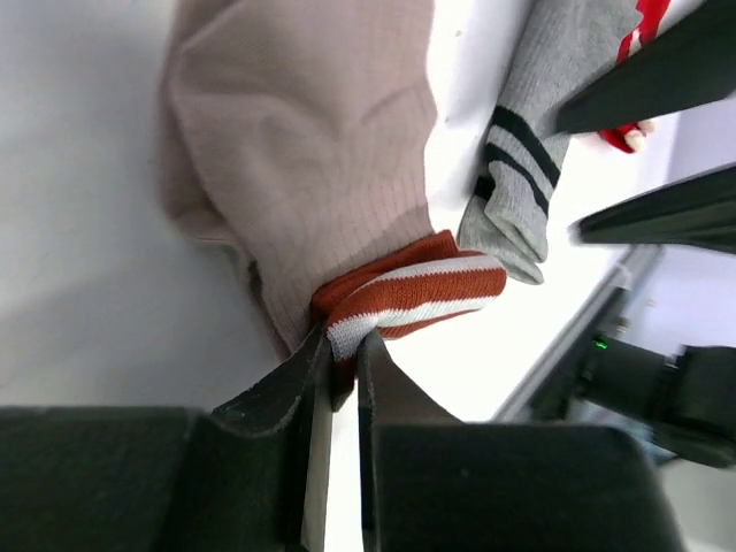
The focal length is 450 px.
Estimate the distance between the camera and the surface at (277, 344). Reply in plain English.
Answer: I'd estimate 142 mm.
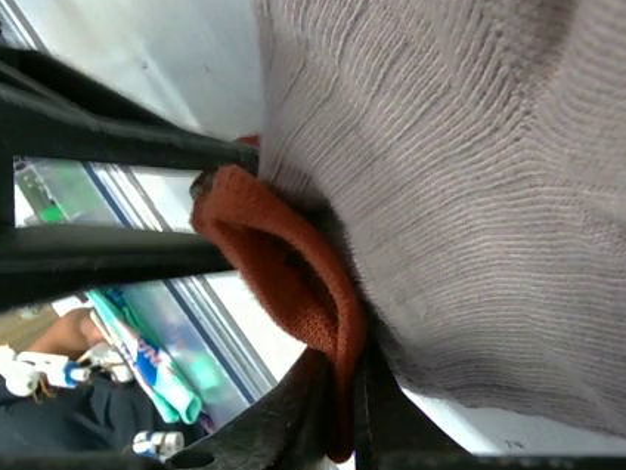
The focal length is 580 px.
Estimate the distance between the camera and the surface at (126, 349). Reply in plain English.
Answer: I'd estimate 704 mm.
